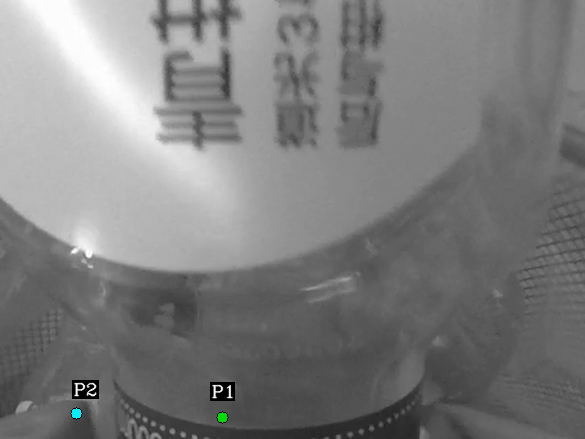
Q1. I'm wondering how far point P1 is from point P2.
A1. 3 cm.

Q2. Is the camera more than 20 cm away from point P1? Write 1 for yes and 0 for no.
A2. 0

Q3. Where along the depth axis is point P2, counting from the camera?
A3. 8 cm.

